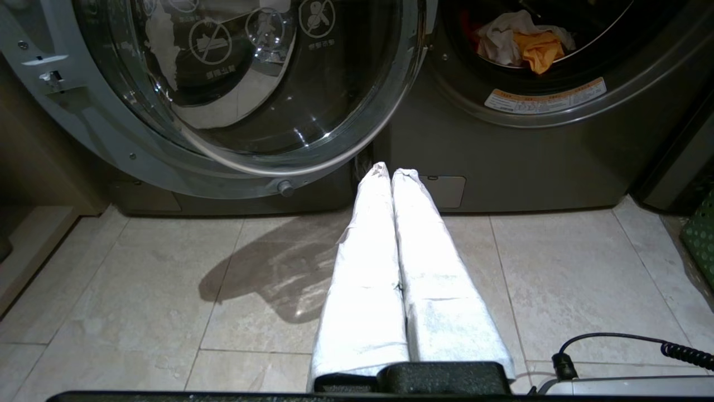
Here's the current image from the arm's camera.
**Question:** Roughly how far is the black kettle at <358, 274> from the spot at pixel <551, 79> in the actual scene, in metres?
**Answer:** not found

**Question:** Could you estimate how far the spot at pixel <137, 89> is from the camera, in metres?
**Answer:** 0.418

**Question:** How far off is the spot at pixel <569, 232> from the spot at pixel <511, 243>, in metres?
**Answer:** 0.154

